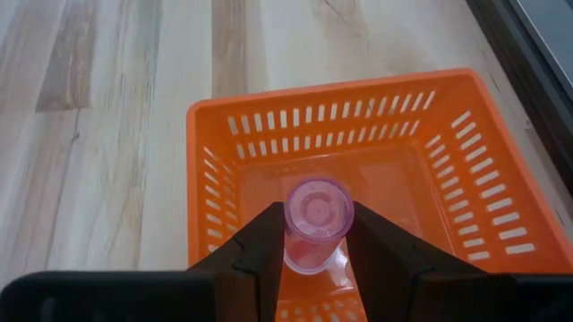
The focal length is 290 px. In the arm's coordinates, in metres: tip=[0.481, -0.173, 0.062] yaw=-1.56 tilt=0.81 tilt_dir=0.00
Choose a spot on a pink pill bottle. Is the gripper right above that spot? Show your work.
Pink pill bottle: at (315, 222)
Spot straight below the gripper: (315, 211)
Gap right in the image ≈ -0.001 m
Gap up in the image ≈ -0.008 m
Image right, in the arm's axes = (cos(yaw), sin(yaw)) = (cos(-1.56), sin(-1.56)) = (0.011, -1.000)
Image up, in the arm's axes = (-sin(yaw), cos(yaw)) = (1.000, 0.011)
Move = gap right * image right + gap up * image up = -0.001 * (0.011, -1.000) + (-0.008) * (1.000, 0.011) = (-0.008, 0.001) m
Goal = tip + move = (0.481, -0.173) + (-0.008, 0.001) = (0.473, -0.172) m
Distance to move = sqrt((-0.008)^2 + 0.001^2) = 0.008 m
Lined up (within 0.02 m)? 0.008 < 0.02, so yes
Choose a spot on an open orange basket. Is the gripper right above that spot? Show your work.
Open orange basket: at (466, 153)
Spot straight below the gripper: (315, 211)
Gap right in the image ≈ 0.089 m
Gap up in the image ≈ 0.043 m
Image right, in the arm's axes = (cos(yaw), sin(yaw)) = (cos(-1.56), sin(-1.56)) = (0.011, -1.000)
Image up, in the arm's axes = (-sin(yaw), cos(yaw)) = (1.000, 0.011)
Move = gap right * image right + gap up * image up = 0.089 * (0.011, -1.000) + 0.043 * (1.000, 0.011) = (0.044, -0.089) m
Goal = tip + move = (0.481, -0.173) + (0.044, -0.089) = (0.525, -0.262) m
Distance to move = sqrt(0.044^2 + (-0.089)^2) = 0.099 m
Lined up (within 0.02 m)? 0.099 >= 0.02, so no
